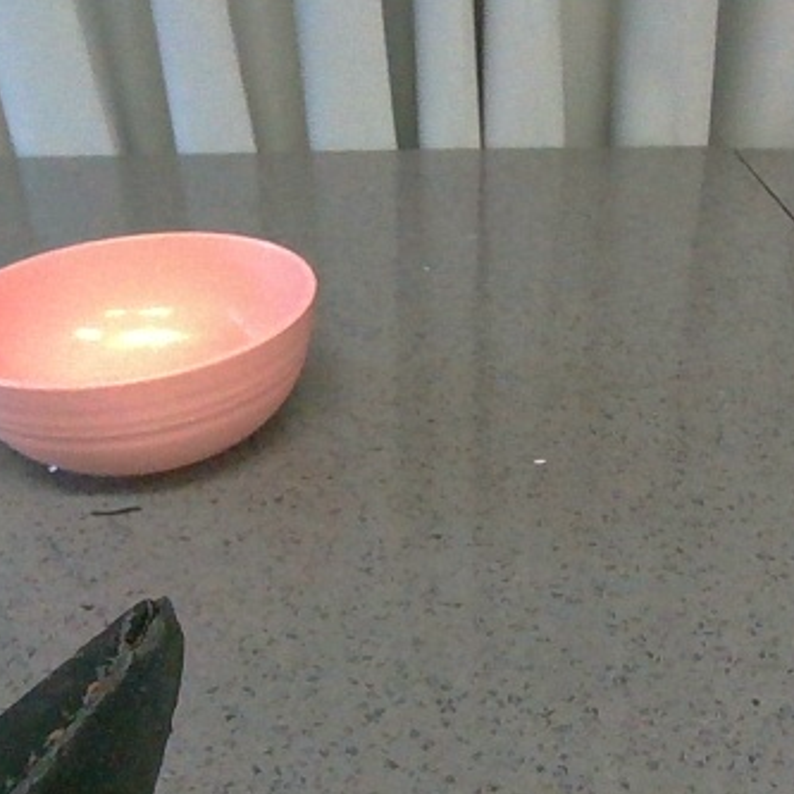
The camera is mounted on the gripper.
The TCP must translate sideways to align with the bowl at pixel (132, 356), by 14.8 centimeters left.
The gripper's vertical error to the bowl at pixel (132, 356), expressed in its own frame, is 11.4 centimeters down.
